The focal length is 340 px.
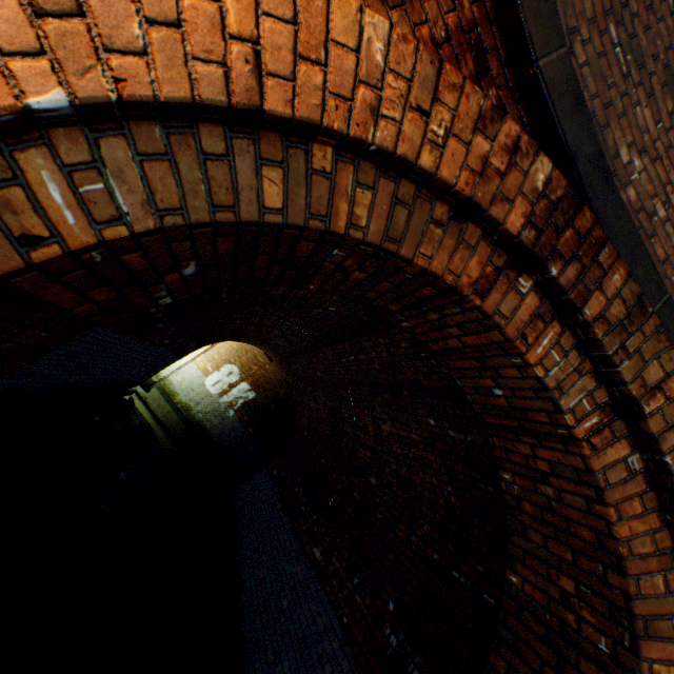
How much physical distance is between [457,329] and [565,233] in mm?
667

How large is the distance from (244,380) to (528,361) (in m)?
14.9

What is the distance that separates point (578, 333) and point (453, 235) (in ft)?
2.78

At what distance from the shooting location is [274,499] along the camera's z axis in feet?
28.2

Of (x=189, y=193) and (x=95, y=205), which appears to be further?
(x=189, y=193)

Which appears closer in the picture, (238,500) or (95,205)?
(95,205)

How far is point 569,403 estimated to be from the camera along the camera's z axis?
5.65ft

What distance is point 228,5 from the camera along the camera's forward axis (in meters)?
0.93

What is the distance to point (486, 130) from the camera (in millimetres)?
1376

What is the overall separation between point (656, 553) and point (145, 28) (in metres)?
2.93

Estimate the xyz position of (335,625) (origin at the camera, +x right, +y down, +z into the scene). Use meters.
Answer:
(-0.02, 3.57, 4.17)

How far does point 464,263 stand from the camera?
5.08ft

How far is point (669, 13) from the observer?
217cm

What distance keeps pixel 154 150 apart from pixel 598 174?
2040 mm

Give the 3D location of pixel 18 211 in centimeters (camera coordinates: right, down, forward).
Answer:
(-85, -33, 90)

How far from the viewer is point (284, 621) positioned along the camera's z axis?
475 cm

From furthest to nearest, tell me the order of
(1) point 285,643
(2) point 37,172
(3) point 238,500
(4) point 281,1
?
(3) point 238,500 → (1) point 285,643 → (4) point 281,1 → (2) point 37,172

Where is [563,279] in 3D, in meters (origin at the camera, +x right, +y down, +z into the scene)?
(1.07, -0.27, 1.58)

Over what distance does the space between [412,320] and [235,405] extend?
48.1 feet

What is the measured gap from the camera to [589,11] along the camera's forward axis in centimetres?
183

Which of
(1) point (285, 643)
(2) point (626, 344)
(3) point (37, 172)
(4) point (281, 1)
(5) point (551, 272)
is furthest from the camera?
(1) point (285, 643)

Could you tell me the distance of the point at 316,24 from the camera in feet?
3.43

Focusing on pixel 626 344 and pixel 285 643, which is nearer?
pixel 626 344
